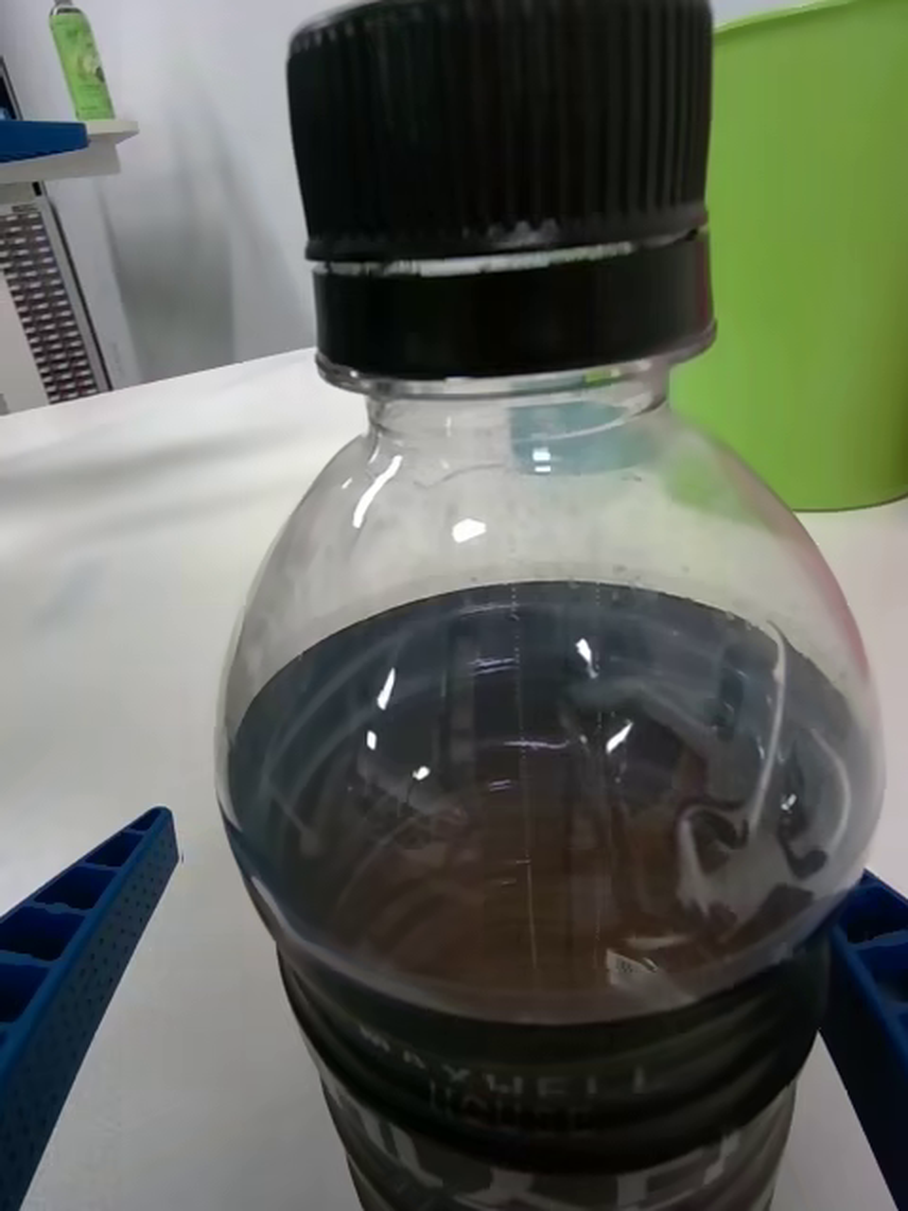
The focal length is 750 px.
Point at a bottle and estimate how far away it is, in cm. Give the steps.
Position in the image: (76, 48)
Endpoints: (63, 65), (99, 55)
Size in the image = √((99 - 63)² + (65 - 55)²) = 37 px
Actual size ≈ 6.3 cm
Distance from the camera = focal length × actual size / size in the image = 750 × 6.3 / 37 = 127.7 cm
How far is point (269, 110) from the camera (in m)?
1.080
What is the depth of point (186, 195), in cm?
151.1
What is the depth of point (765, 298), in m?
0.355
